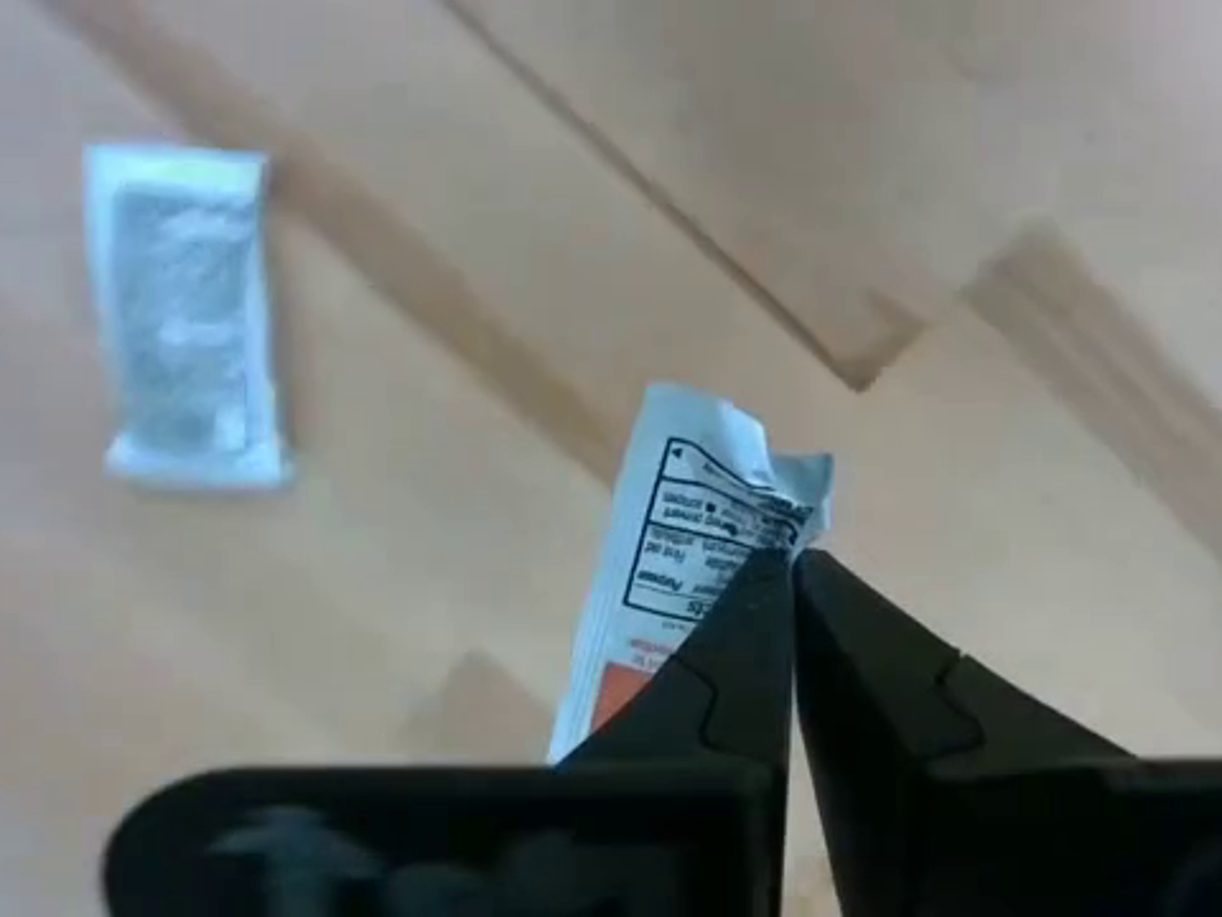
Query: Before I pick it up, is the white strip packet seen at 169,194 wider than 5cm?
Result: No
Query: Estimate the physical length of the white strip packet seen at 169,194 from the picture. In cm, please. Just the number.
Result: 6.0
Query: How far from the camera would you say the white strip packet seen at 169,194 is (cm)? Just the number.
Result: 13.8
